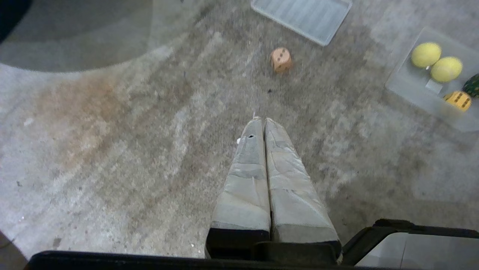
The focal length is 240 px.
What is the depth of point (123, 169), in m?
0.649
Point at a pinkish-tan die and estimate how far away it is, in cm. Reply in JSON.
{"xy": [280, 60], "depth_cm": 66.2}
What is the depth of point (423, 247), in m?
0.368
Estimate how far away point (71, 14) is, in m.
0.765
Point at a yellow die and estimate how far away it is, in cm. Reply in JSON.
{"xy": [458, 101], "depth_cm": 62.7}
